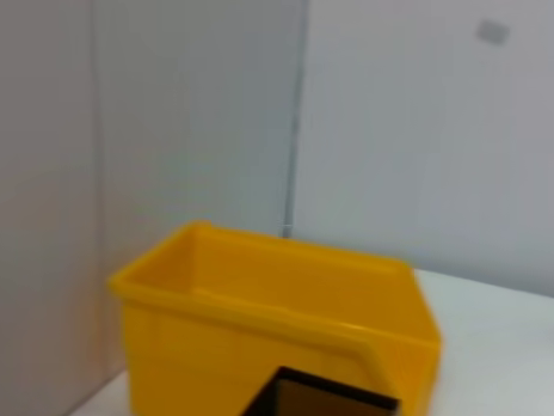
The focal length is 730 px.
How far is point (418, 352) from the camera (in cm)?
55.6
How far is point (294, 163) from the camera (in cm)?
87.5
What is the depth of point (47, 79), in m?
0.451
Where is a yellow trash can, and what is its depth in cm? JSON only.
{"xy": [274, 292], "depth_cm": 59.1}
